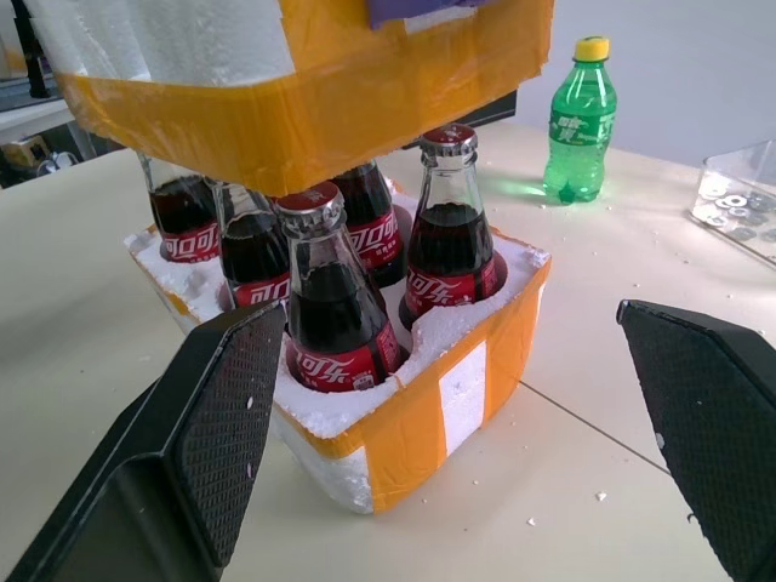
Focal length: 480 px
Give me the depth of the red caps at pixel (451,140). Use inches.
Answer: 8.6
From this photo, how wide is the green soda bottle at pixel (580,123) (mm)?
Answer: 63
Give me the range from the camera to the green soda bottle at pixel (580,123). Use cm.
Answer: 47.1
